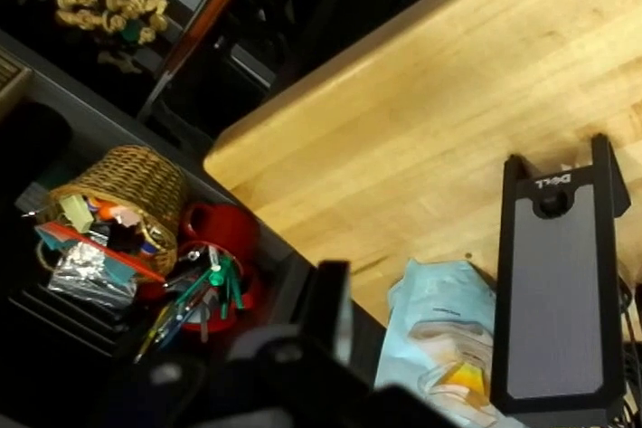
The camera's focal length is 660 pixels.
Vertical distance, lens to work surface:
32.8 cm.
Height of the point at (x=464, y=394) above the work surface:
9.8 cm.
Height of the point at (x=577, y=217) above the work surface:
6.6 cm.
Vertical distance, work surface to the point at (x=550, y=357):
14.6 cm.
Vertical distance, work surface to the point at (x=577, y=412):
17.2 cm.
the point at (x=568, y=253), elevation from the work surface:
8.9 cm.
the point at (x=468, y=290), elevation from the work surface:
1.6 cm.
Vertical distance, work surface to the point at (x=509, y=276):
9.8 cm.
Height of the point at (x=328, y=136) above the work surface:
0.0 cm.
